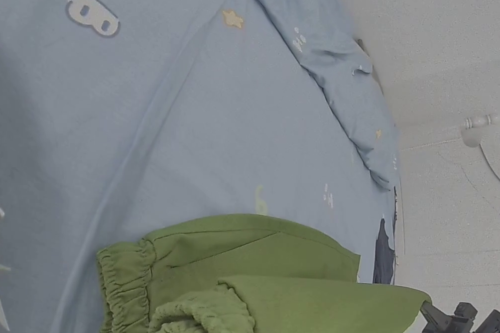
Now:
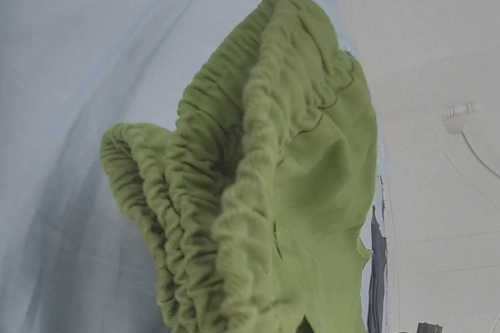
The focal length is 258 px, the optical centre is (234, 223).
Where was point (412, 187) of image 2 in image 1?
[425, 200]
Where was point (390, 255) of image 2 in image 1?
[398, 267]
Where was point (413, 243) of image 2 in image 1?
[422, 256]
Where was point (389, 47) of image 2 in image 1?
[409, 53]
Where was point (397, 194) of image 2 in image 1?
[410, 206]
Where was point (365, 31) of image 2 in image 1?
[385, 38]
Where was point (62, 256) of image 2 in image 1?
[92, 302]
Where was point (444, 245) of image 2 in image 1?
[453, 259]
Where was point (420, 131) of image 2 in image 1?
[436, 142]
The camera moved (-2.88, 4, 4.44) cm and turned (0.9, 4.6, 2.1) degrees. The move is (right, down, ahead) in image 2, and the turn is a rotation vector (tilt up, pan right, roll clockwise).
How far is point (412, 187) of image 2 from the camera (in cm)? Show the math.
Match in image 1: (425, 200)
Lens distortion: too large to triangulate
Depth by eye ≈ 99.2 cm
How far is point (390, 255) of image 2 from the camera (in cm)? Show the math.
Match in image 1: (398, 267)
Lens distortion: too large to triangulate
Depth by eye ≈ 95.8 cm
